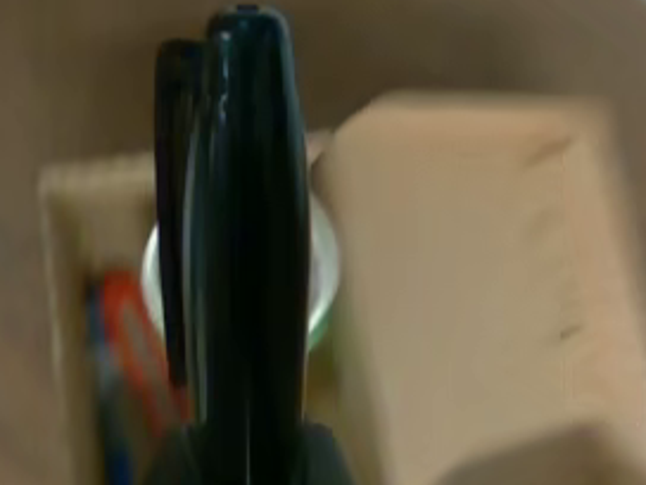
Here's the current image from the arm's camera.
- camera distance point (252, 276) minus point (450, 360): -12.0 in
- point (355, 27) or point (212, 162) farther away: point (355, 27)
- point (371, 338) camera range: 14.3 in
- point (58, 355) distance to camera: 16.9 in
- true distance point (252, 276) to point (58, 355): 15.1 in
